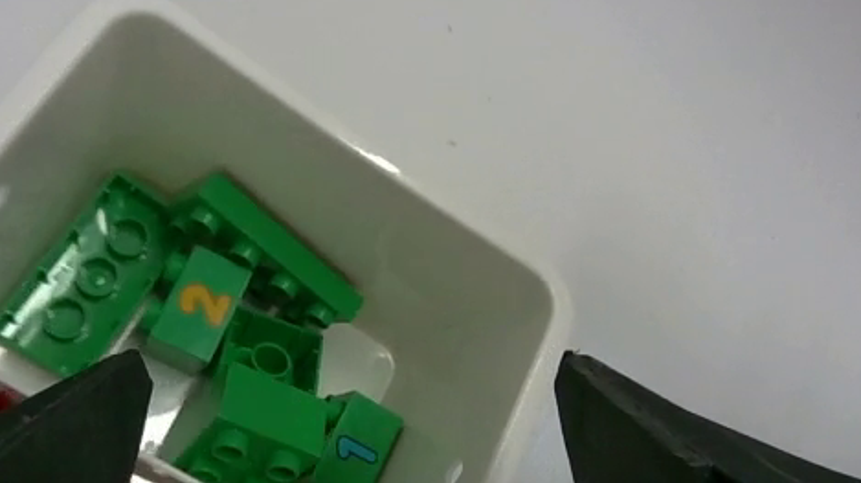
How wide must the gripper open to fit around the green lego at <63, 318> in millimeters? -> For the green lego at <63, 318>, the width is 32mm.
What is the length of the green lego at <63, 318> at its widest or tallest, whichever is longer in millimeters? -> In the real world, the longest dimension of the green lego at <63, 318> is about 62mm.
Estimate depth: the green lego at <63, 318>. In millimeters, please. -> Looking through the camera, the green lego at <63, 318> is about 220mm away.
